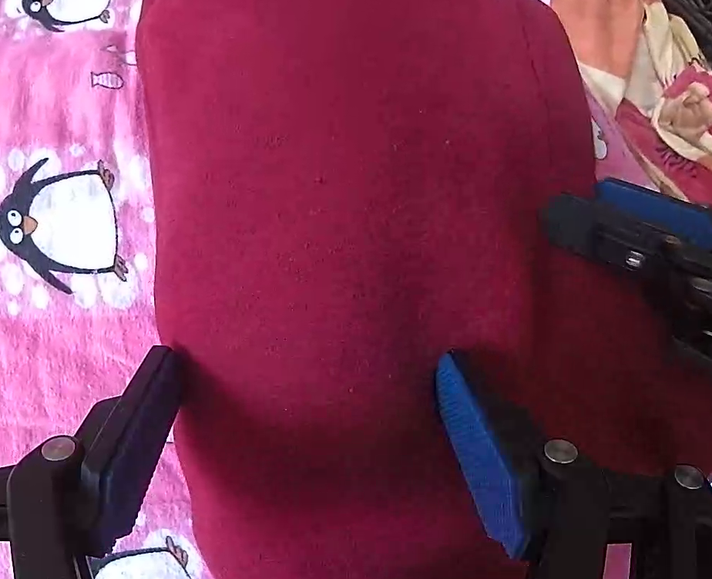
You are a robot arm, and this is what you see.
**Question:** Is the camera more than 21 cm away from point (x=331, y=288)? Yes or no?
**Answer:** No.

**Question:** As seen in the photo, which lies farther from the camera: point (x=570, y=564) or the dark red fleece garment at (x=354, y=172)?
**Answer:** The dark red fleece garment at (x=354, y=172).

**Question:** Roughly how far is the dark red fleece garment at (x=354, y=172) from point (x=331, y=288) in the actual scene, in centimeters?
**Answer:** ~3.1 cm.

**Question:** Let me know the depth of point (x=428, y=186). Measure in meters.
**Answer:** ~0.127 m.

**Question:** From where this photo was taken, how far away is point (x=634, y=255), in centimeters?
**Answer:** ~12.6 cm.

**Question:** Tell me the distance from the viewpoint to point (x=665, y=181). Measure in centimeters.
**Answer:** ~31.3 cm.

